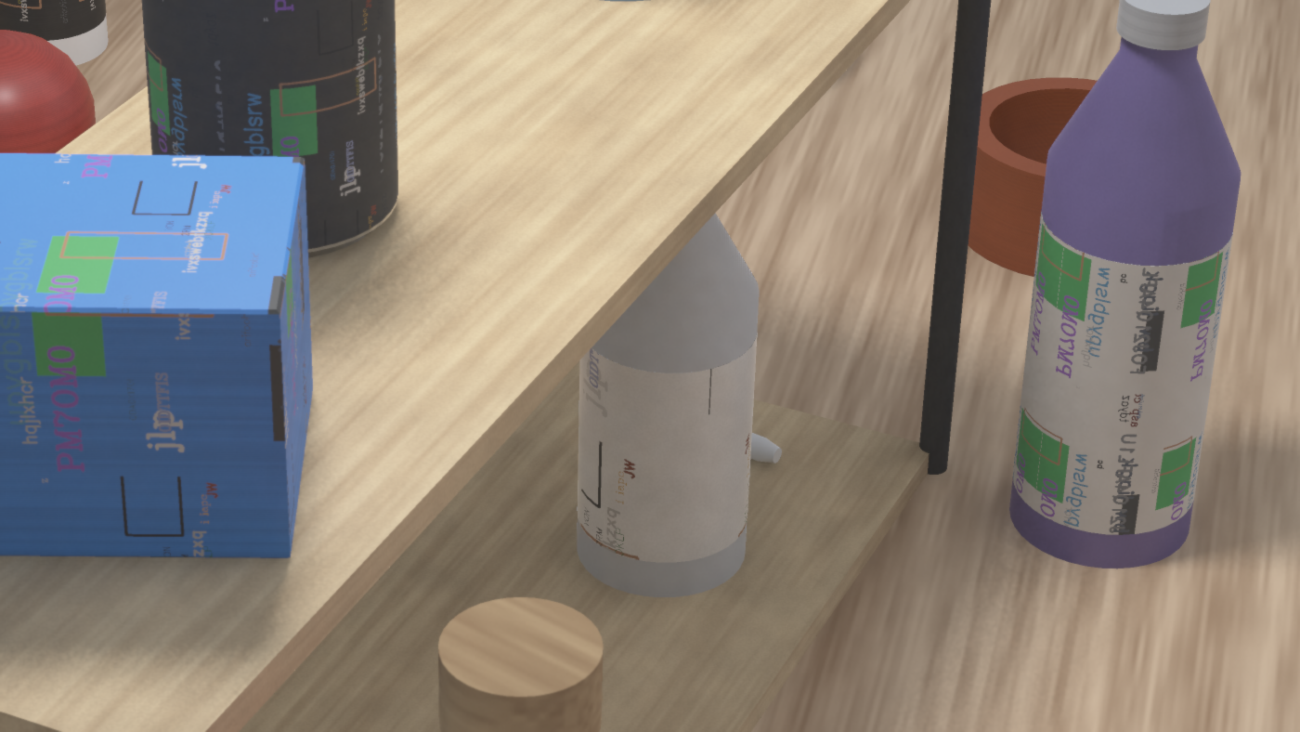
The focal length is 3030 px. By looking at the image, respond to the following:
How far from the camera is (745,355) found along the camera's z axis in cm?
102.4

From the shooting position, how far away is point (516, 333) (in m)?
0.777

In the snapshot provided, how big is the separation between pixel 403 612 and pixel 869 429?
210 millimetres

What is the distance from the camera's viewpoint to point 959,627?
106.5 cm

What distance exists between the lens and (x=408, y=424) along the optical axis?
2.426 feet

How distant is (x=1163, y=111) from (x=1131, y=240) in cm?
4.5

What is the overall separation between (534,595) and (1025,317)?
0.291 meters

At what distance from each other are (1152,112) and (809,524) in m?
0.199

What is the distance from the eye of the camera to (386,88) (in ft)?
2.623

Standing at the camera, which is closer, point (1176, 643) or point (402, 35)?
point (402, 35)

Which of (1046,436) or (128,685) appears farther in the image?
(1046,436)

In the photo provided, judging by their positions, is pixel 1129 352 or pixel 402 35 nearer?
pixel 402 35

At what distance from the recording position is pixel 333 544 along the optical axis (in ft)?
2.280

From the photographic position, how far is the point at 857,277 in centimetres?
127.4

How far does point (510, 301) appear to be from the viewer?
2.595ft

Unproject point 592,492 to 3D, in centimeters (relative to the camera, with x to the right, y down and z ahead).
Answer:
(-2.0, 4.4, 105.2)

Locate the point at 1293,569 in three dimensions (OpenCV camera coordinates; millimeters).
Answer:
(234, 74, 1100)

